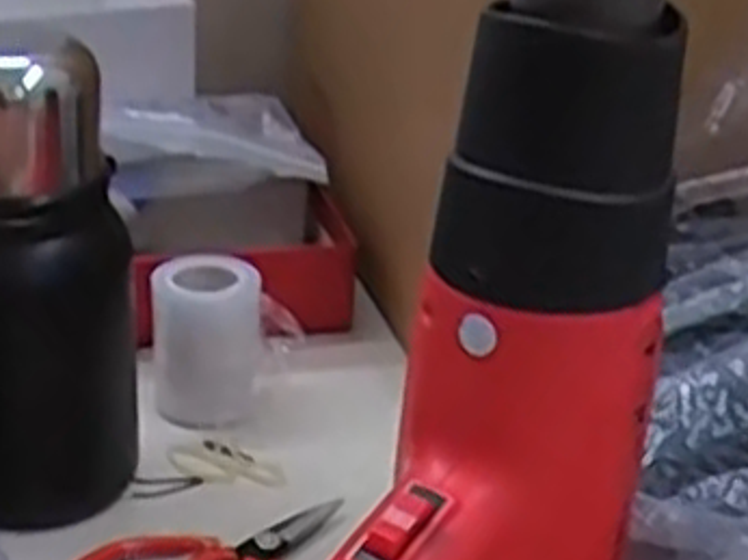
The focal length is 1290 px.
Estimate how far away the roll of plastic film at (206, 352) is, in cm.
58.3
